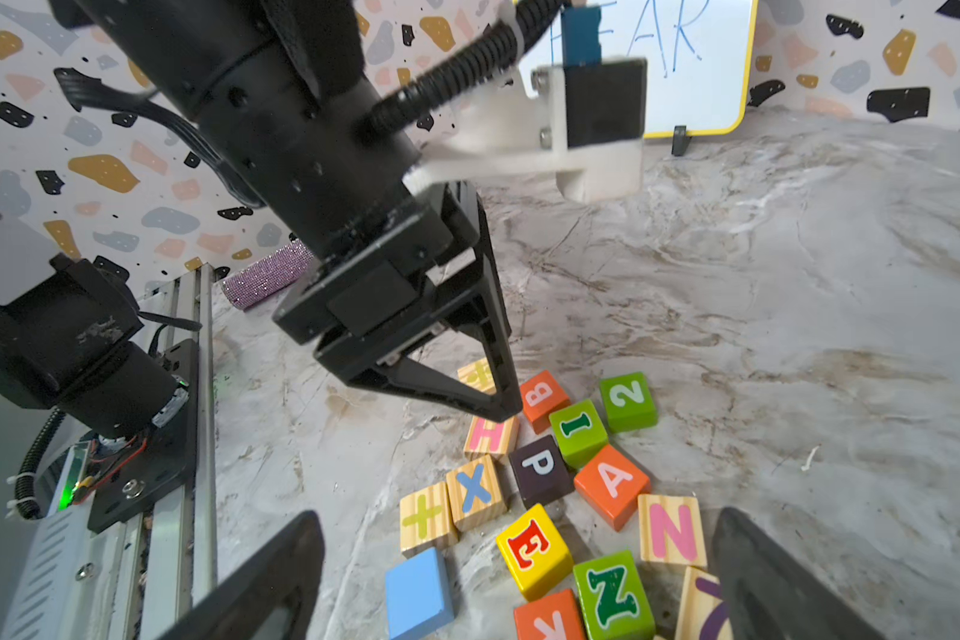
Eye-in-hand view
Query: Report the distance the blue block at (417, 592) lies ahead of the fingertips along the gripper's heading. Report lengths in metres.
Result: approx. 0.059m
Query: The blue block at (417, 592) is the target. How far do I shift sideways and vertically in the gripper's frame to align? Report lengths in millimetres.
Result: 53mm to the left, 127mm down
